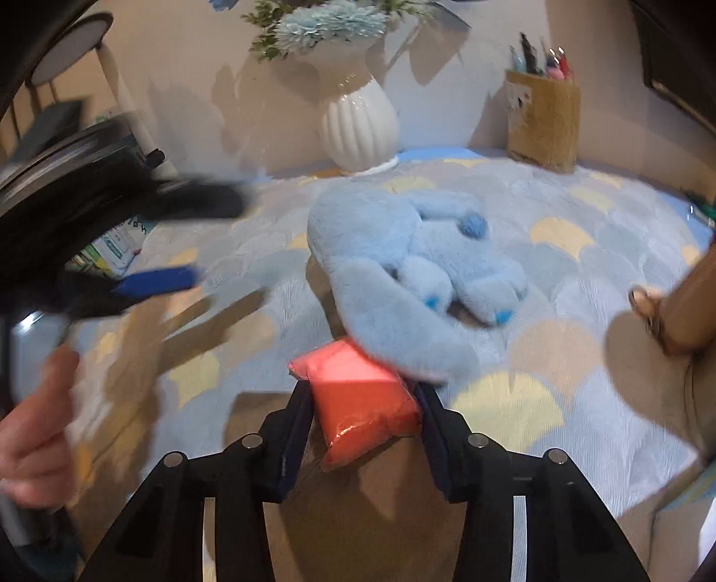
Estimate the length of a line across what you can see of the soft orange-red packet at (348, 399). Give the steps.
Physical size ≈ 3.6 cm
Edges: (317, 413), (400, 377)
Size in pixels = √((400 - 317)² + (413 - 377)²) = 90 px
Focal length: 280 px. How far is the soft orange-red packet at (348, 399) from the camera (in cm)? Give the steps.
Depth = focal length × physical size / size in pixels = 280 × 3.6 / 90 = 11.2 cm
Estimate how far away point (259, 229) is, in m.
0.257
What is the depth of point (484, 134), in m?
0.282
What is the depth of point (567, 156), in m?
0.201
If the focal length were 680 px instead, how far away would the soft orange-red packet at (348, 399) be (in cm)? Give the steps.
Depth = focal length × physical size / size in pixels = 680 × 3.6 / 90 = 27.2 cm
